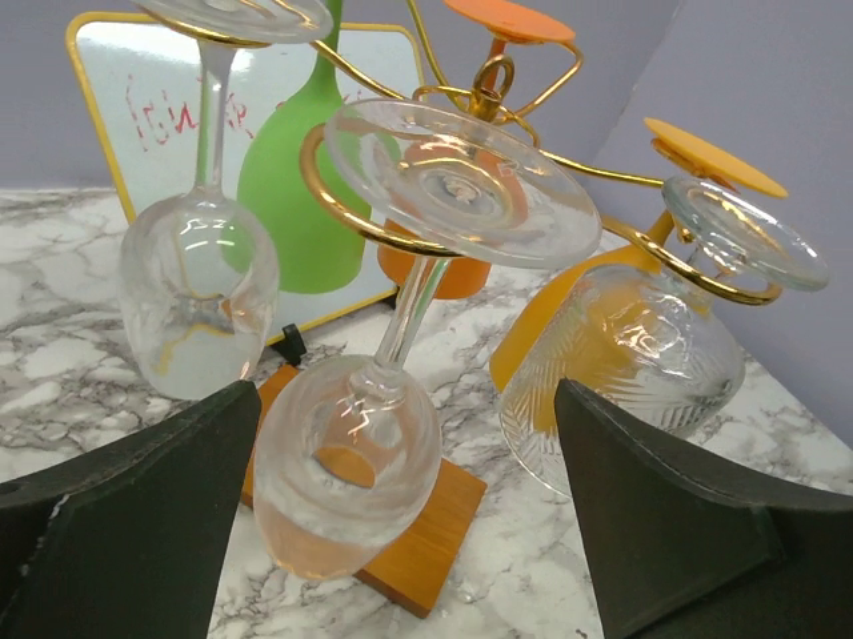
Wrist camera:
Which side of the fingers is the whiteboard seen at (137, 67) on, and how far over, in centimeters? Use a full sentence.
Seen from the wrist camera, the whiteboard seen at (137, 67) is offset from the fingertips by 21.6 centimeters to the left.
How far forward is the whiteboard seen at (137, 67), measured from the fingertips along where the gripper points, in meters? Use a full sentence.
In the gripper's forward direction, the gap from the tips to the whiteboard seen at (137, 67) measures 0.322 meters.
